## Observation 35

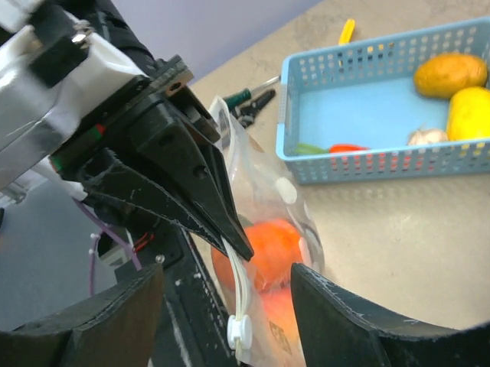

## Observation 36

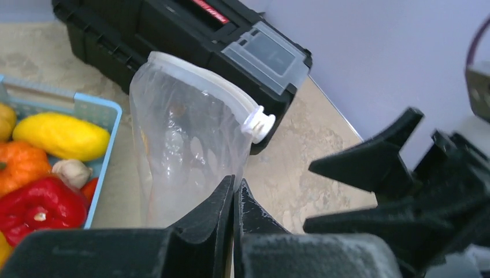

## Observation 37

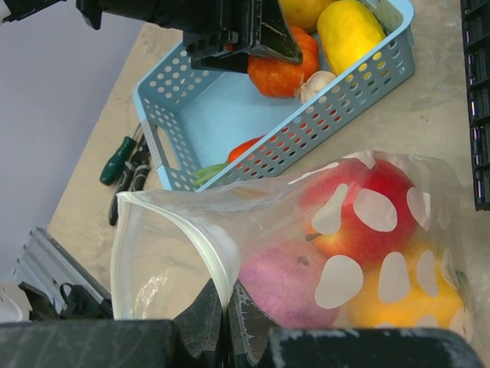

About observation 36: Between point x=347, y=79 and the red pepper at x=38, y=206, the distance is 796 mm.
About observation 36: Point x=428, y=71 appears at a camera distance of 629 mm.
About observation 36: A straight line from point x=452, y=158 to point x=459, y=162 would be 17 mm long.
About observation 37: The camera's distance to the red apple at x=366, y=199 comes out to 202 mm.
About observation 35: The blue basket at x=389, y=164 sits 438 mm from the camera.
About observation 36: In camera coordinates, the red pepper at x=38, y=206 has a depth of 254 mm.
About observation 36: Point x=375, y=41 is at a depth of 692 mm.
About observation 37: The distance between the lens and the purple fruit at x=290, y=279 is 157 mm.
